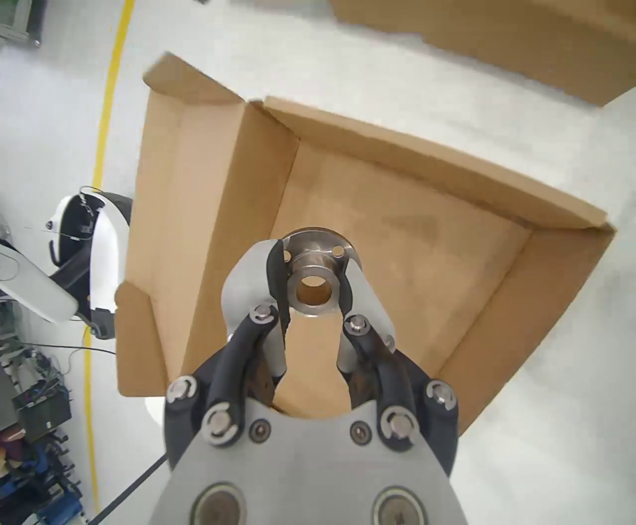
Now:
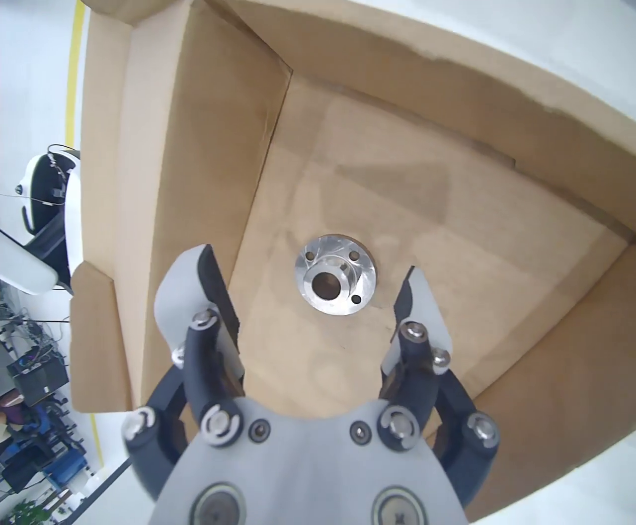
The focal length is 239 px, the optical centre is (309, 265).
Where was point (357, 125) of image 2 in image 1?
[342, 170]
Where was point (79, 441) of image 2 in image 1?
[76, 484]
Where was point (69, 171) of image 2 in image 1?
[99, 209]
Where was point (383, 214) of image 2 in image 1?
[362, 225]
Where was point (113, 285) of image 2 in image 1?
[150, 301]
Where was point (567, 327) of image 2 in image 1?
[497, 295]
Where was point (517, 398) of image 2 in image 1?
[469, 352]
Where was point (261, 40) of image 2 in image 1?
[281, 123]
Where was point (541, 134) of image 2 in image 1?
[438, 170]
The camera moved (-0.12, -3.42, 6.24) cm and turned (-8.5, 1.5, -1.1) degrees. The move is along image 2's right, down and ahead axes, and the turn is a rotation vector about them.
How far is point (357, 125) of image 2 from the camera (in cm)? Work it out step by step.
Match in image 1: (342, 170)
Lens distortion: small
With the camera's turn undone = (342, 170) rotated by (8.5, -1.5, 1.1) degrees = (340, 127)
Disparity in x = 340 - 357 = -17 px
Pixels from centre = 340 - 309 = 31 px
Depth = (focal length · move right - pixels from centre · move ahead) / disparity = (239 · (-0.12) - 31 · 6.24) / (-17) = (-28.68 - 193.44) / (-17) = -222.12 / (-17) = 13.1 cm
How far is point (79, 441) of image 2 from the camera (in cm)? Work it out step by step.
Match in image 1: (76, 484)
Lens distortion: too large to triangulate
Depth by eye ≈ 305.3 cm
